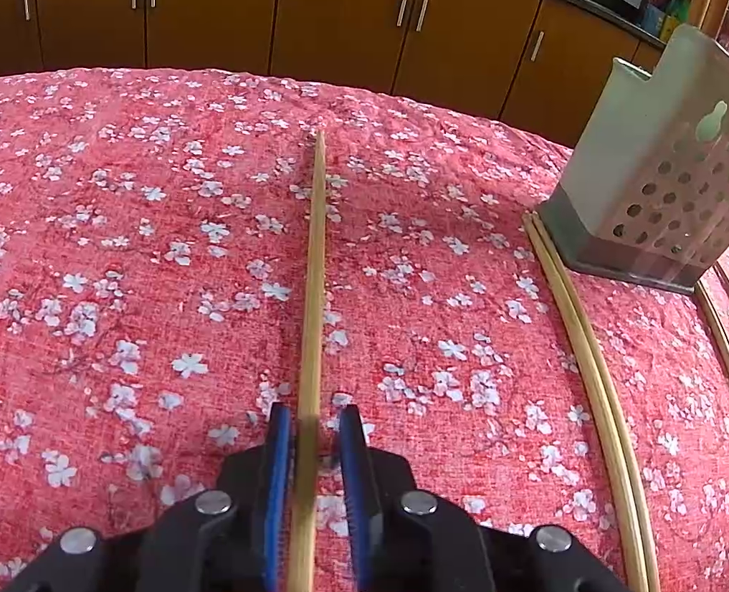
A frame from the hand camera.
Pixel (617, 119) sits 0.183 meters from the camera.
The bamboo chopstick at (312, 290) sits 0.165 meters from the camera.
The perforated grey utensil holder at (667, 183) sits 0.180 meters from the camera.
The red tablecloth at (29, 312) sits 0.129 meters from the camera.
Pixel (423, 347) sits 0.163 meters from the camera.
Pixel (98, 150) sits 0.200 meters from the camera.
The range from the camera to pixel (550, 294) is 0.204 meters.
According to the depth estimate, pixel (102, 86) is 0.251 meters from the camera.
